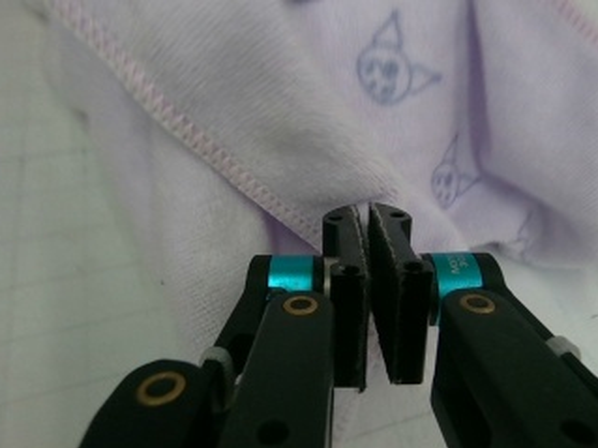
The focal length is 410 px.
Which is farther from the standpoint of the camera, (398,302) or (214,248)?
(214,248)

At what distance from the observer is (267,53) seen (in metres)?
0.117

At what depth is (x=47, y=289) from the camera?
14.6 centimetres

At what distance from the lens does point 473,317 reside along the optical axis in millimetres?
66

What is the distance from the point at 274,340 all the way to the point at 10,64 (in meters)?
0.213

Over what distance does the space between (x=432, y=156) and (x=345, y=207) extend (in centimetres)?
6.2

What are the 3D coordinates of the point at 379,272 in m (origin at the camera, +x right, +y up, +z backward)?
(0.019, -0.011, -0.093)

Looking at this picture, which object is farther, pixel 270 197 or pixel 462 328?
pixel 270 197

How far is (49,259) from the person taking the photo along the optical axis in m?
0.152

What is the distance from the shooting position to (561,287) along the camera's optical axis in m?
0.166

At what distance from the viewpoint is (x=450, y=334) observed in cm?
6.7

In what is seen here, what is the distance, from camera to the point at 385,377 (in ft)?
0.466

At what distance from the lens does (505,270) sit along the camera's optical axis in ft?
0.553

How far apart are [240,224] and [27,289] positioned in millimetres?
78

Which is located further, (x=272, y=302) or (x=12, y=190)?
(x=12, y=190)

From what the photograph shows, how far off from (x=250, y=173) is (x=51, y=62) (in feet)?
0.445

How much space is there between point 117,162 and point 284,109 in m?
0.082

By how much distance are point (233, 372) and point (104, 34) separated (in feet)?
0.352

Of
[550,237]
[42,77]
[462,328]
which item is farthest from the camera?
[42,77]

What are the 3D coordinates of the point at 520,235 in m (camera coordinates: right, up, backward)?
(0.092, -0.005, -0.165)

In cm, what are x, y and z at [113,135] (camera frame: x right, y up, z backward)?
(-7.5, 3.6, -16.8)

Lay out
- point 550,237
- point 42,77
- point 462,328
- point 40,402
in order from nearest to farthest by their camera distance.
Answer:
point 462,328
point 40,402
point 550,237
point 42,77

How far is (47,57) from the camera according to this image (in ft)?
0.671
